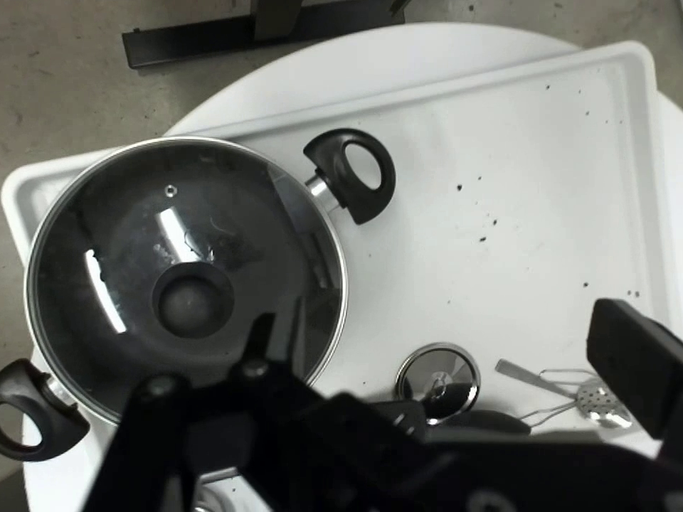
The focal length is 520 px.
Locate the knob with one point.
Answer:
(193, 305)

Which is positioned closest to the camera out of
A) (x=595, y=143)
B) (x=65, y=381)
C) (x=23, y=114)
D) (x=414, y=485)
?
(x=414, y=485)

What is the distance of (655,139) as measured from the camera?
552 mm

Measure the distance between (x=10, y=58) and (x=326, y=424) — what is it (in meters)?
1.524

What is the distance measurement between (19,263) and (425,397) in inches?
46.81

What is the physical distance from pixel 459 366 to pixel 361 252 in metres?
0.173

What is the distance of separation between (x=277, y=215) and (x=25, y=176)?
25.4cm

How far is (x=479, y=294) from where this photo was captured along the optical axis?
22.91 inches

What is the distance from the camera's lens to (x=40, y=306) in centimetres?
43.6

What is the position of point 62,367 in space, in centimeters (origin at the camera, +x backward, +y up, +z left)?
(-44.1, -9.4, 23.3)

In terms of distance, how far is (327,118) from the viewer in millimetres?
540

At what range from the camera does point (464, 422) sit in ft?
1.895

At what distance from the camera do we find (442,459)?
0.081 metres

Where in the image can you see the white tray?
(523, 171)

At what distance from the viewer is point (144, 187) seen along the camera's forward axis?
0.462 m

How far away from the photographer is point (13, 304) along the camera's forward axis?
134.9 centimetres

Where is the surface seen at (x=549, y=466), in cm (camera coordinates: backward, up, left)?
(-8.9, -3.6, -3.6)

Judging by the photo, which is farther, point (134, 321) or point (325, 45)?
point (325, 45)

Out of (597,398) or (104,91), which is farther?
(104,91)
